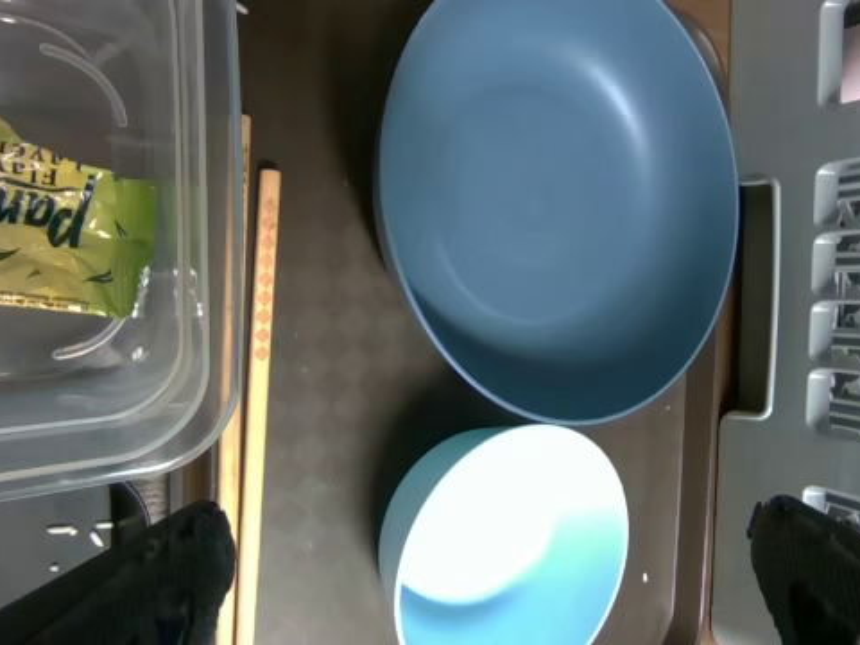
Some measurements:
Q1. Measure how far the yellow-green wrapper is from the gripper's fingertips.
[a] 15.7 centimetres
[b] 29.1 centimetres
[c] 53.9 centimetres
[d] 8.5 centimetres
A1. [a]

